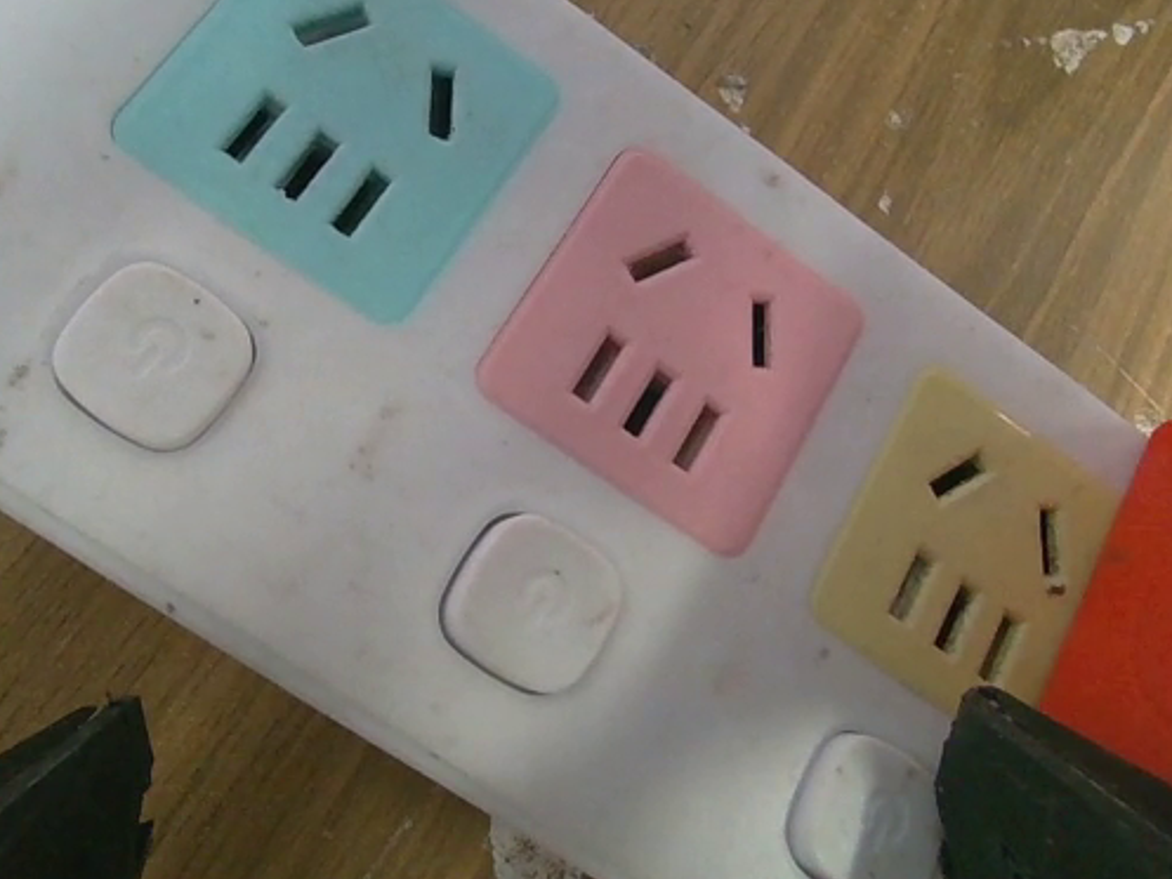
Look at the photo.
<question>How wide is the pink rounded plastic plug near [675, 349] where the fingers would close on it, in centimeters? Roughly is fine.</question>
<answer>Something like 3 centimeters.</answer>
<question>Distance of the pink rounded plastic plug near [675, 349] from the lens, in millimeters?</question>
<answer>The depth is 95 millimeters.</answer>
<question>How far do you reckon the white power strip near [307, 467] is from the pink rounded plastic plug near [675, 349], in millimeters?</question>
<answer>About 39 millimeters, straight-line.</answer>
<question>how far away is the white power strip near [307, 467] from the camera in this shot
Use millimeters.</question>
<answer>Around 83 millimeters.</answer>
